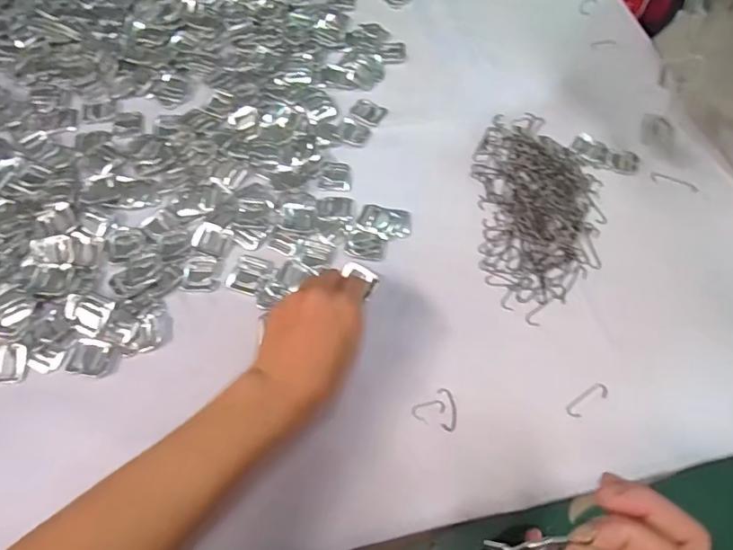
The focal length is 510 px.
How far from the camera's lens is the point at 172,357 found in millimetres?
416

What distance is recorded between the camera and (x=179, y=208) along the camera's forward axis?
0.48 metres

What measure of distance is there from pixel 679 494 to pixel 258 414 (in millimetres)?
1585

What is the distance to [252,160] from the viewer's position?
51.2 cm

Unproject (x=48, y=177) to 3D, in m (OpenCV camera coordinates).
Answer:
(-0.309, -0.095, 0.499)

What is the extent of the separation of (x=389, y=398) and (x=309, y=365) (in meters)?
0.10

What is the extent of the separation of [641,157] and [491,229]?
193mm

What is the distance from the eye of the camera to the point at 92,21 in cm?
60.9

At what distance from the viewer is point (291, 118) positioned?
54.0cm

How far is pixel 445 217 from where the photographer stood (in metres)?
0.49

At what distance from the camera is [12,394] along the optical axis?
0.40 m

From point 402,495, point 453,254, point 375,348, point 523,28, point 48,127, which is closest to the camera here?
point 402,495

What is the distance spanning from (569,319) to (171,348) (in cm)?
34.0

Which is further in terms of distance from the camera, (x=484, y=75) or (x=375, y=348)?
(x=484, y=75)

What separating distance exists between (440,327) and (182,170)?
29.4 centimetres

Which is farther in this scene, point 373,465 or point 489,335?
point 489,335

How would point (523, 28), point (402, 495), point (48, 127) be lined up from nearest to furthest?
point (402, 495) < point (48, 127) < point (523, 28)

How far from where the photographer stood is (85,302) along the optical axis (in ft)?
1.41

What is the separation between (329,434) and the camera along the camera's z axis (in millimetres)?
389

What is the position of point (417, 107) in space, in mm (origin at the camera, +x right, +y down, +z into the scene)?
(56, -185, 562)

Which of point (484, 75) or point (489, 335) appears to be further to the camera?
point (484, 75)

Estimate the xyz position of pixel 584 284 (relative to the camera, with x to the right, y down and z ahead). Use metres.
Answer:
(0.198, 0.009, 0.462)

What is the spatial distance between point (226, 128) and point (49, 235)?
0.20 m
